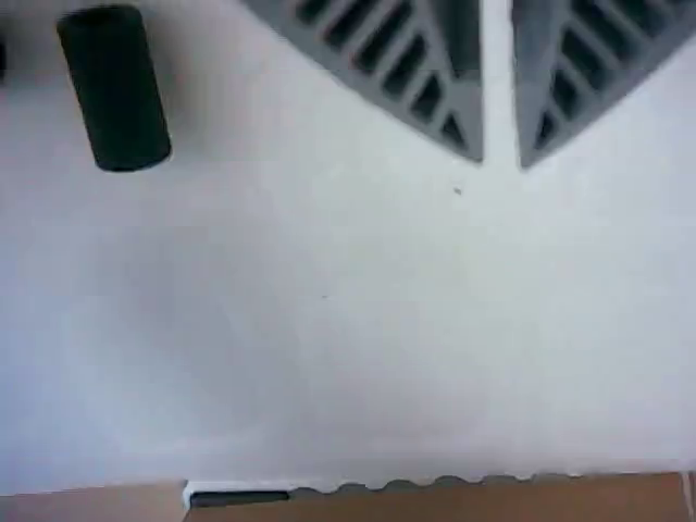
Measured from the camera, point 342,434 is 21.2 centimeters away.
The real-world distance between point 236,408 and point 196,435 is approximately 1.9 centimeters.
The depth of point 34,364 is 20.0 centimeters.
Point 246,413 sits 20.8 centimeters from the camera.
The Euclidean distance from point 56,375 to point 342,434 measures 12.0 centimeters.
